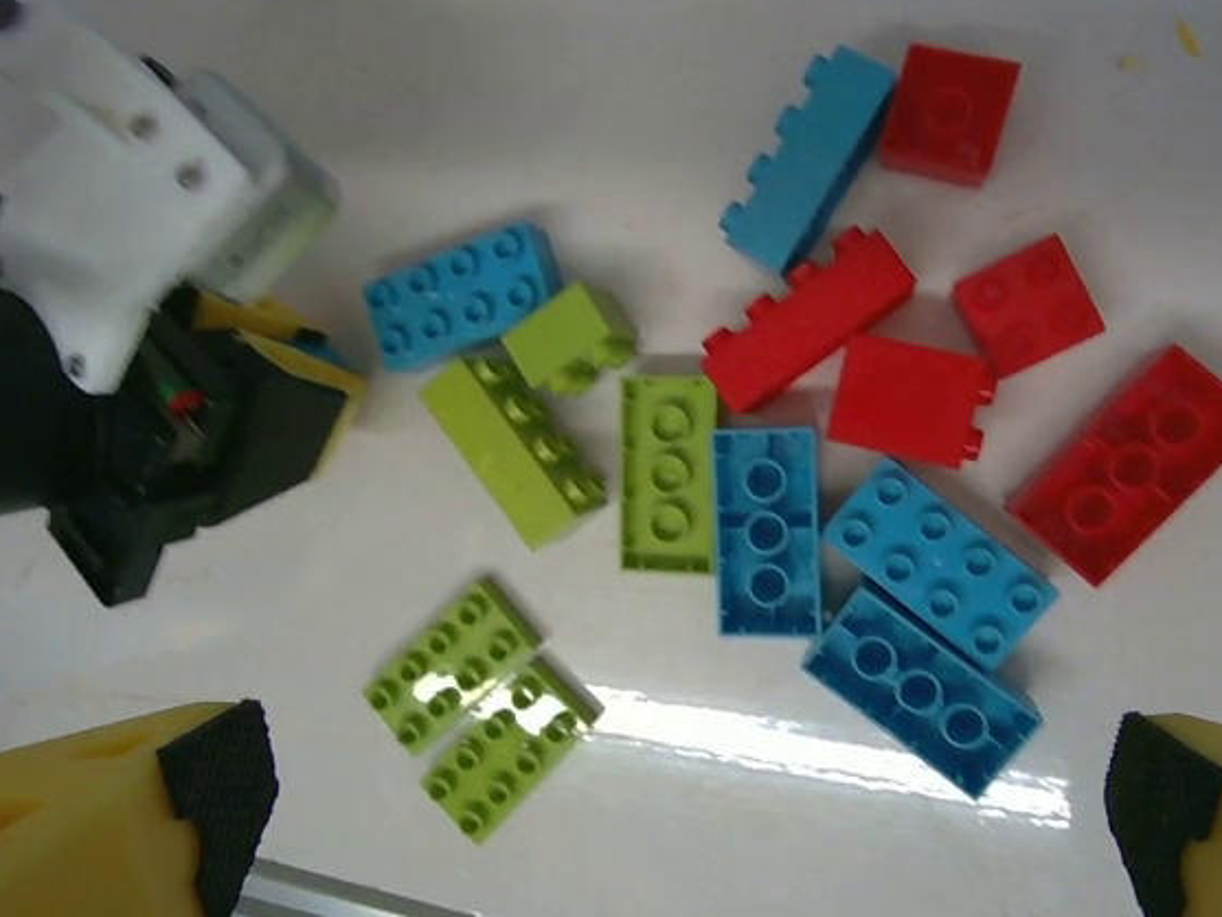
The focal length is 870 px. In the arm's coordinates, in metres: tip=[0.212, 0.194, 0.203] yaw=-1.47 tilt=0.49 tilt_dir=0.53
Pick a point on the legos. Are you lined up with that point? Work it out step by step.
Legos: pixel (804, 323)
Where the gripper would land: (810, 543)
Error right in the image: about -0.002 m
Error up in the image: about 0.064 m
Image right, in the arm's axes = (cos(yaw), sin(yaw)) = (cos(-1.47), sin(-1.47)) = (0.101, -0.995)
Image up, in the arm's axes = (-sin(yaw), cos(yaw)) = (0.995, 0.101)
Move = error right * image right + error up * image up = -0.002 * (0.101, -0.995) + 0.064 * (0.995, 0.101) = (0.063, 0.008) m
Target = tip + move = (0.212, 0.194) + (0.063, 0.008) = (0.275, 0.202) m
Length of the move = sqrt(0.063^2 + 0.008^2) = 0.064 m
Lined up (within 0.02 m)? 0.064 >= 0.02, so no
